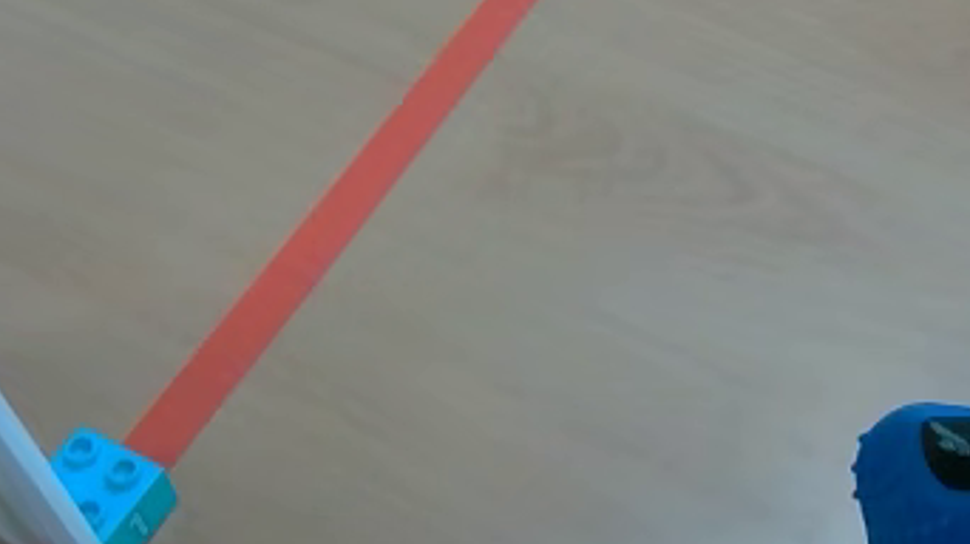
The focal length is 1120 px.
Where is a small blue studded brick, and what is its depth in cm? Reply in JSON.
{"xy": [126, 494], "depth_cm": 32.7}
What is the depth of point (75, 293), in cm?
39.2
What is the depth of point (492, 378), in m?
0.37
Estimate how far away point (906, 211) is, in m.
0.41
